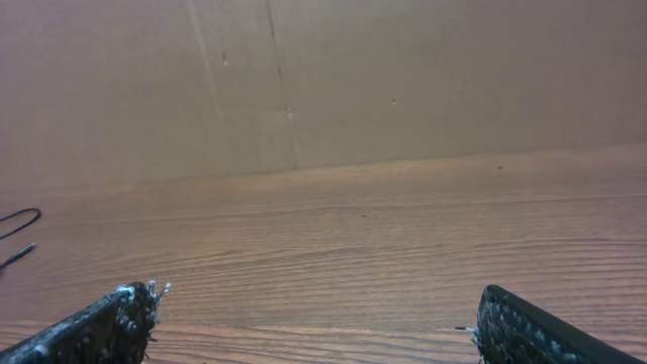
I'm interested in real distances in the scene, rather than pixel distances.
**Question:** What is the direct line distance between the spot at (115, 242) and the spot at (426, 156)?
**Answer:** In the real scene, the spot at (115, 242) and the spot at (426, 156) are separated by 54.5 cm, point to point.

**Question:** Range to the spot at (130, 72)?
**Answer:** Looking through the camera, the spot at (130, 72) is about 62.9 cm away.

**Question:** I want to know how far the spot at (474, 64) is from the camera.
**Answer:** The distance from the camera to the spot at (474, 64) comes out to 53.0 cm.

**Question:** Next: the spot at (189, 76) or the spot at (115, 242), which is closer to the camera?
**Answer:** Of the spot at (189, 76) and the spot at (115, 242), the shallower in depth is the spot at (115, 242).

